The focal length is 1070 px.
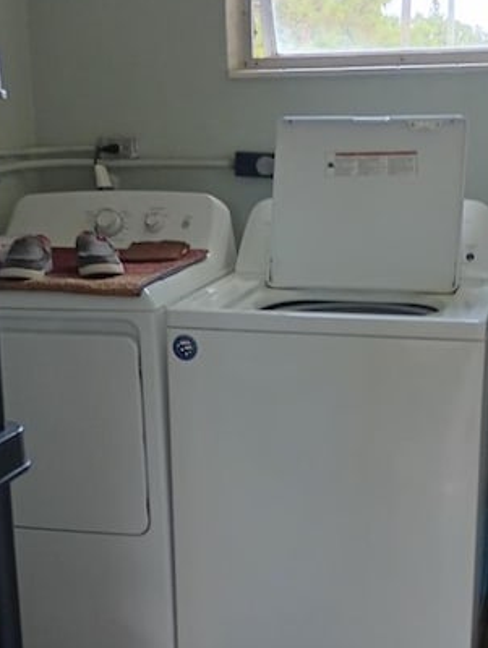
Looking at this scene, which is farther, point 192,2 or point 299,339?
point 192,2

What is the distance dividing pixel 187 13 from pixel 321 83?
0.41 m

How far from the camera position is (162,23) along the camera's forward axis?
2.94 m

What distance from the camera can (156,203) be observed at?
110 inches

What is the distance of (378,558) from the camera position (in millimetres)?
2144

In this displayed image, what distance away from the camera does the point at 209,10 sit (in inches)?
114

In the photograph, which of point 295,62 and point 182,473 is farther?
point 295,62

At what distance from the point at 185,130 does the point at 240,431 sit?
108 centimetres

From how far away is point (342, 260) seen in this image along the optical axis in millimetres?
2492

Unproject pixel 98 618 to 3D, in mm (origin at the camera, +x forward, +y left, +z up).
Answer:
(2353, 329, -662)

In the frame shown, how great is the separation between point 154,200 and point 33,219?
33 centimetres

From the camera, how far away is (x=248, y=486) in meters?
2.21

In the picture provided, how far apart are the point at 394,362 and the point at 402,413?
0.10 meters

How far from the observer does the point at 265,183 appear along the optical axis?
291 cm

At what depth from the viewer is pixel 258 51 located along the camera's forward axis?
117 inches

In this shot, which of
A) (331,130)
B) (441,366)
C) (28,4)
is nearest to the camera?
(441,366)

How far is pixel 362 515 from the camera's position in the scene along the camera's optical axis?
2.14 metres

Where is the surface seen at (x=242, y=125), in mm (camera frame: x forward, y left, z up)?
(2914, 4, 525)

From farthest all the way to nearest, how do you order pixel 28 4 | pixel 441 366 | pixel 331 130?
1. pixel 28 4
2. pixel 331 130
3. pixel 441 366

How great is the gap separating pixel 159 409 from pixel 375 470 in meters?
0.47

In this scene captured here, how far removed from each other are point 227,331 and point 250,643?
69cm

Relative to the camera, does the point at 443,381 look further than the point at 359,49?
No

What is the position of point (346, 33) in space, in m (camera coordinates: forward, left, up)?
(2.92, -0.27, 0.76)
